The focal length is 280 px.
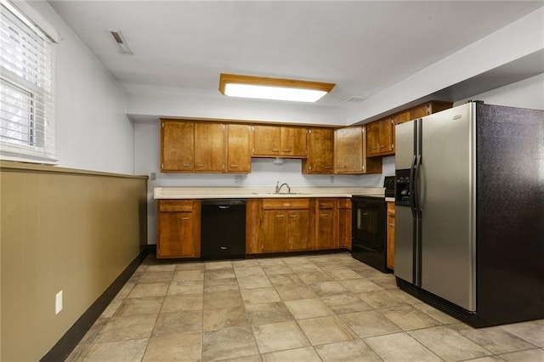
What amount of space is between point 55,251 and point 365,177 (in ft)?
15.4

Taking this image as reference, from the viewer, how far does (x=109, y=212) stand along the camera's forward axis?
2588 millimetres

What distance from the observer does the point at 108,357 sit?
179cm

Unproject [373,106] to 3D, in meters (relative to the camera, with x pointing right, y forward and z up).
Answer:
(1.53, 4.16, 1.12)

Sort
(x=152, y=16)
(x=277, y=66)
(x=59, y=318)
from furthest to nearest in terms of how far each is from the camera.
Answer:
1. (x=277, y=66)
2. (x=152, y=16)
3. (x=59, y=318)

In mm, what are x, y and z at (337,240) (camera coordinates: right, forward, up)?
(1072, 4551, -988)

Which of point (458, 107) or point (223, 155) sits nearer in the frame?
point (458, 107)

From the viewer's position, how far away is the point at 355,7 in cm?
207

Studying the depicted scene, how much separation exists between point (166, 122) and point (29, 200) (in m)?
3.06

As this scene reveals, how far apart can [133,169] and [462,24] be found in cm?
454

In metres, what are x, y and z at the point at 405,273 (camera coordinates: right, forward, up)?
(1.39, 2.89, -0.97)

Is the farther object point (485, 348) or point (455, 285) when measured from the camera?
point (455, 285)

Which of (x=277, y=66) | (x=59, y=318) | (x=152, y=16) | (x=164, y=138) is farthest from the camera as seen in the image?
(x=164, y=138)

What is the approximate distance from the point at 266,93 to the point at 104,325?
9.90 ft

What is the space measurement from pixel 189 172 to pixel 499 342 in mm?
4053

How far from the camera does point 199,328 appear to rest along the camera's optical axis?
7.14 ft

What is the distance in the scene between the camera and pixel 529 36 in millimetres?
2189

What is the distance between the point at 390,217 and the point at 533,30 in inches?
86.4

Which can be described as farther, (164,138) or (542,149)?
(164,138)

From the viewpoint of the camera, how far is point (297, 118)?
460cm

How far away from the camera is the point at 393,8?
208cm

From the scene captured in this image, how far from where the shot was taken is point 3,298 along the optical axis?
1207 millimetres

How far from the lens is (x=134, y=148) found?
4500mm
